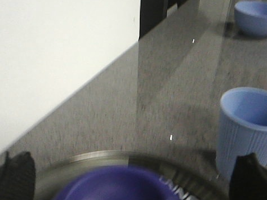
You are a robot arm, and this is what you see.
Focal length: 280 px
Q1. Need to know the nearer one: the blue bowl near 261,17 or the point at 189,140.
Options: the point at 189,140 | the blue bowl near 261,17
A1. the point at 189,140

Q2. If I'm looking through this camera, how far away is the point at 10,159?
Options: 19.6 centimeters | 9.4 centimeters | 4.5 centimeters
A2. 9.4 centimeters

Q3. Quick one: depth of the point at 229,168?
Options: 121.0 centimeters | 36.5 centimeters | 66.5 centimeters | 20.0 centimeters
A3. 36.5 centimeters

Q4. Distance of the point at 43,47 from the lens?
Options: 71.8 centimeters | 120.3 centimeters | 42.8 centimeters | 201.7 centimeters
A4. 42.8 centimeters

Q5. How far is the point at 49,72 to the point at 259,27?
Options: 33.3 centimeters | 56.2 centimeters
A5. 56.2 centimeters

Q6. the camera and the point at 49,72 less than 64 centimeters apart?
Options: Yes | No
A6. Yes

